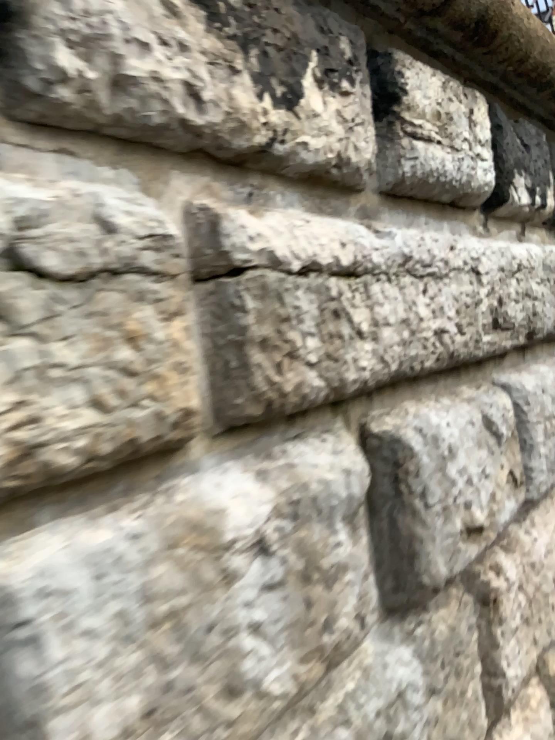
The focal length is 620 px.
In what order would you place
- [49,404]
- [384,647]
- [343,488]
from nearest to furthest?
[49,404], [343,488], [384,647]

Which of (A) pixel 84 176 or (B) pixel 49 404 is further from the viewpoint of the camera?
(A) pixel 84 176

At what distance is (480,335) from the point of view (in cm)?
165

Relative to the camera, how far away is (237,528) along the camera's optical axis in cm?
90

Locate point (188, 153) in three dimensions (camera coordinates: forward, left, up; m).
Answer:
(0.97, 0.14, 0.33)

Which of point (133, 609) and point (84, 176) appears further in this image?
point (84, 176)

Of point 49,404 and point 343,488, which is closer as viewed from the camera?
point 49,404

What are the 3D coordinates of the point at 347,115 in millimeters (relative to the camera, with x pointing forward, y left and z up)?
(1230, -139, 487)

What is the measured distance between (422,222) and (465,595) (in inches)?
36.6

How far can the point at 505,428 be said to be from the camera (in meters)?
1.70

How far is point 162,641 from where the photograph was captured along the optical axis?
768mm

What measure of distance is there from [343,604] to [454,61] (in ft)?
4.82

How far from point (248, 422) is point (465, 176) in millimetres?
1017

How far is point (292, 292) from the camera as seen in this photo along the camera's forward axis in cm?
104

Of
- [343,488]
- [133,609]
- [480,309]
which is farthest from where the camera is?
[480,309]

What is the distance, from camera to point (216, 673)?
836 millimetres

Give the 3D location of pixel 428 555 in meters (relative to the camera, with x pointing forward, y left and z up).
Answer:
(1.31, -0.32, -0.41)

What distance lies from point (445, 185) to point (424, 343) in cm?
44

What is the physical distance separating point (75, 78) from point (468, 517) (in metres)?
1.21

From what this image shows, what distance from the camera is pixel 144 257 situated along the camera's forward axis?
80cm

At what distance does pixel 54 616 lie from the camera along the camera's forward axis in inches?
26.5

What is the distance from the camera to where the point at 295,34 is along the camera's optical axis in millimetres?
1107

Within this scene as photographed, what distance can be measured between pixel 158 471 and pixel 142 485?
4 centimetres
